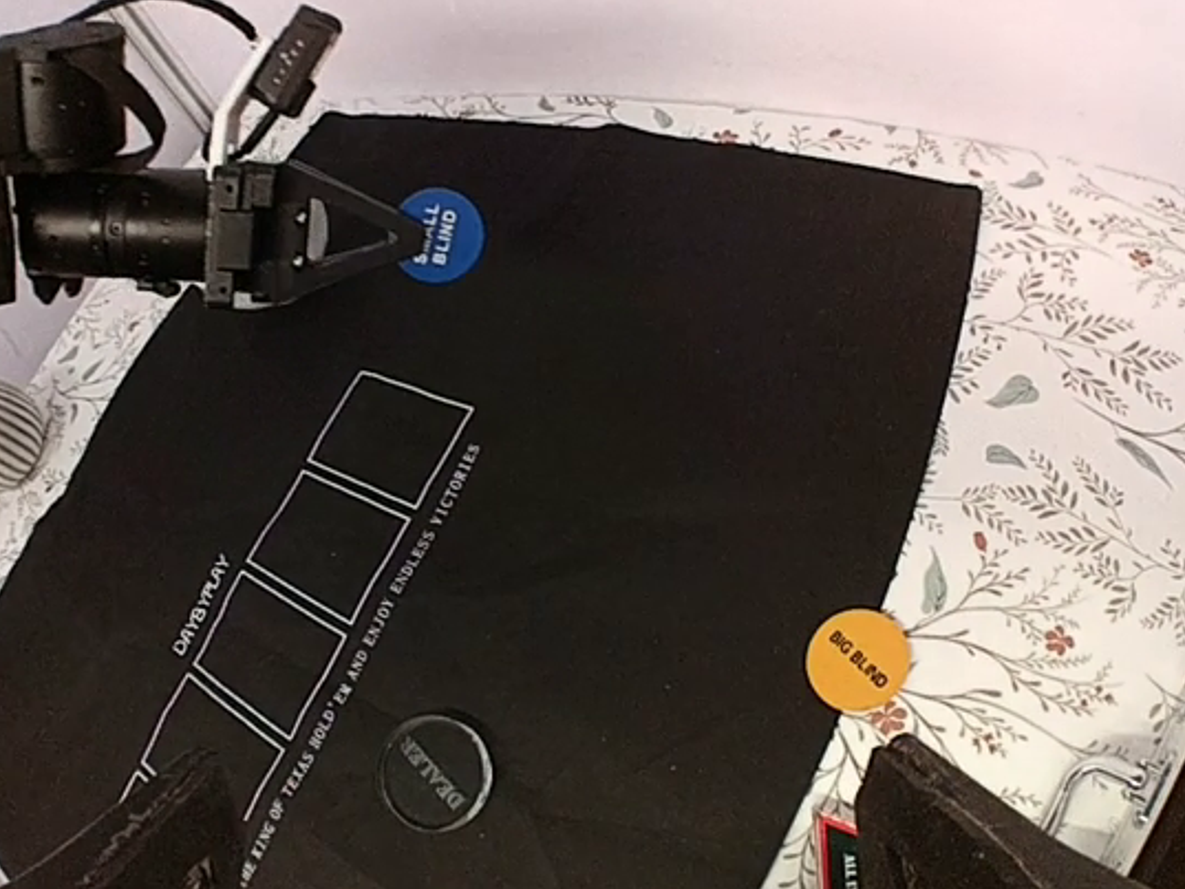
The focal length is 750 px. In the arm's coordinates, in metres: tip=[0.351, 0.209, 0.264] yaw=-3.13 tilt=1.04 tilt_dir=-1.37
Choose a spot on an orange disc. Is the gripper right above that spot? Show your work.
Orange disc: pixel (857, 656)
Spot straight below the gripper: (726, 818)
Offset right in the image ≈ 0.067 m
Offset up in the image ≈ 0.065 m
Image right, in the arm's axes = (cos(yaw), sin(yaw)) = (cos(-3.13), sin(-3.13)) = (-1.000, -0.012)
Image up, in the arm's axes = (-sin(yaw), cos(yaw)) = (0.012, -1.000)
Move = offset right × image right + offset up × image up = 0.067 × (-1.000, -0.012) + 0.065 × (0.012, -1.000) = (-0.066, -0.066) m
Goal = tip + move = (0.351, 0.209) + (-0.066, -0.066) = (0.285, 0.143) m
Length of the move = √((-0.066)² + (-0.066)²) = 0.093 m
Lined up (within 0.02 m)? 0.093 ≥ 0.02, so no
